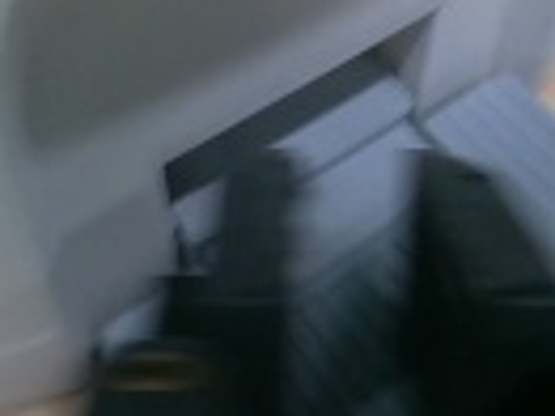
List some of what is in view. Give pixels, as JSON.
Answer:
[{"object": "ribbed grey pedal", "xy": [527, 205]}]

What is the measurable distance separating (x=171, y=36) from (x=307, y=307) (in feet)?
0.125

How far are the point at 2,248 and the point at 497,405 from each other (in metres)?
0.046

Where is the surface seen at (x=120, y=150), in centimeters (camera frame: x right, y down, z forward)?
(-1.3, -0.5, 7.8)

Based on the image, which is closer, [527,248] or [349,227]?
[527,248]

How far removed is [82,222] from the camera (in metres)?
0.081

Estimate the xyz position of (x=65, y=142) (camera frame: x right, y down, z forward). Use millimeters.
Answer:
(-17, -5, 73)

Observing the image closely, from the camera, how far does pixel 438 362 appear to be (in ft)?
0.269

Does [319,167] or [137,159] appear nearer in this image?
[137,159]

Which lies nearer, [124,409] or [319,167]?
[124,409]

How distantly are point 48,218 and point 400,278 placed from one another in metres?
0.037

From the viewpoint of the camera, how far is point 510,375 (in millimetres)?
72

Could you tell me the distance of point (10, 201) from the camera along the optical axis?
82 millimetres

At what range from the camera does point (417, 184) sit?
9.5 centimetres

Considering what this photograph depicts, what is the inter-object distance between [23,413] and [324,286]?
1.50 inches

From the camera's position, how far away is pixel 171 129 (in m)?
0.080

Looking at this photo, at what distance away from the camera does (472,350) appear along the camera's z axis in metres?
0.074

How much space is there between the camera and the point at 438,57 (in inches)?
4.13
